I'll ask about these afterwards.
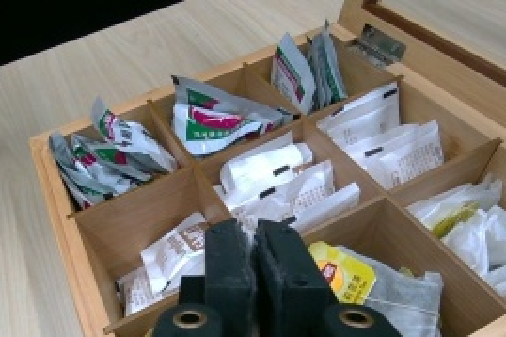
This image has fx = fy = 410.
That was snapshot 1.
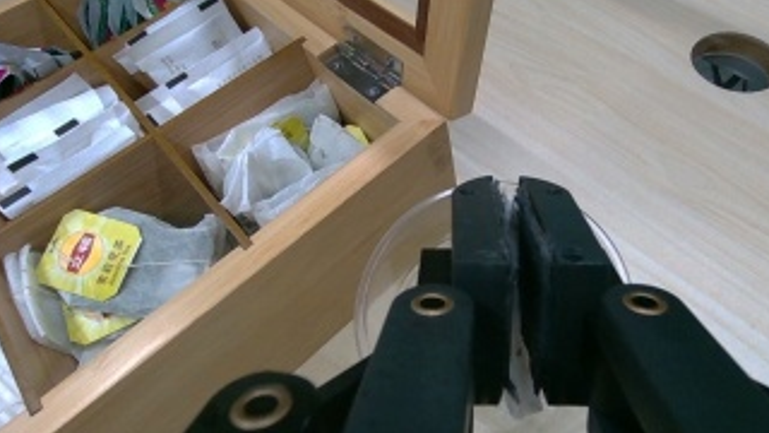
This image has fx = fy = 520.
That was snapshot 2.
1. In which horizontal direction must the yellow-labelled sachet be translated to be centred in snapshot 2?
Right.
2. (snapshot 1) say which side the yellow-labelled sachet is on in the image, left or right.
Right.
